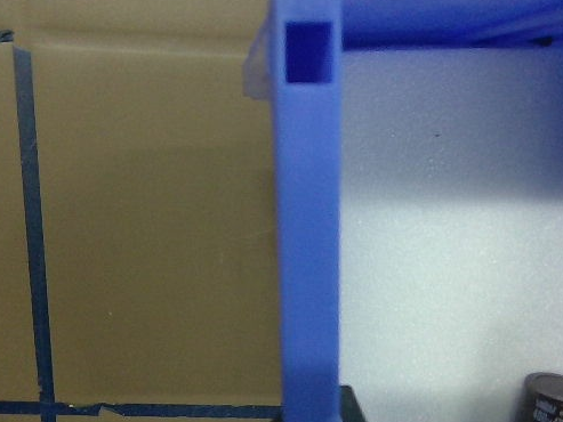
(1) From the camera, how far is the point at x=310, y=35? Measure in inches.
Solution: 3.6 in
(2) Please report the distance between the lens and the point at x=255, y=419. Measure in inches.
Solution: 14.0 in
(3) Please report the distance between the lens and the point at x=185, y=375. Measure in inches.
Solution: 13.7 in
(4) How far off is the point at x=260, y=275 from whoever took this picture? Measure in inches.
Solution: 13.3 in
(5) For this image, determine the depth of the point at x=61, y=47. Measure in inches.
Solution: 12.1 in
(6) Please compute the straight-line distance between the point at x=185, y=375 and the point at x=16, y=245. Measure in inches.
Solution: 5.3 in
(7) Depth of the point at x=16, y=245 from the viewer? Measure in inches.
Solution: 12.9 in
